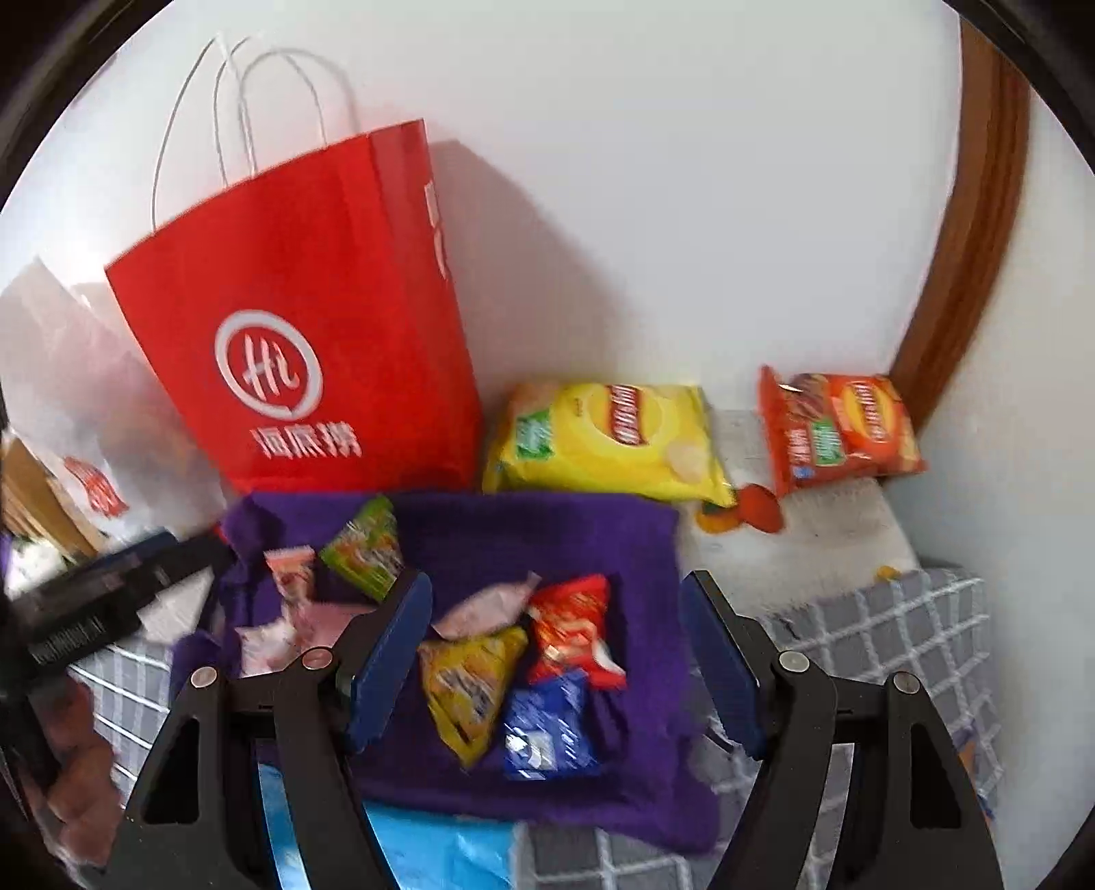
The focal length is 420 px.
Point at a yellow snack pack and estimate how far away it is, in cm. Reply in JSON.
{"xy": [580, 437], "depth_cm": 31.4}
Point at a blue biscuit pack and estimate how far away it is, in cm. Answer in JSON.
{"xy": [545, 743], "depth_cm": 19.2}
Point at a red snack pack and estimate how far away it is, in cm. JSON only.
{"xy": [830, 428], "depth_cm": 31.9}
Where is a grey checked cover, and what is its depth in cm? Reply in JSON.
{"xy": [853, 644], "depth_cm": 22.4}
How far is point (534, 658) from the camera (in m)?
0.23
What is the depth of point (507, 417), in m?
0.34
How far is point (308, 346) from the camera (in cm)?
20.5
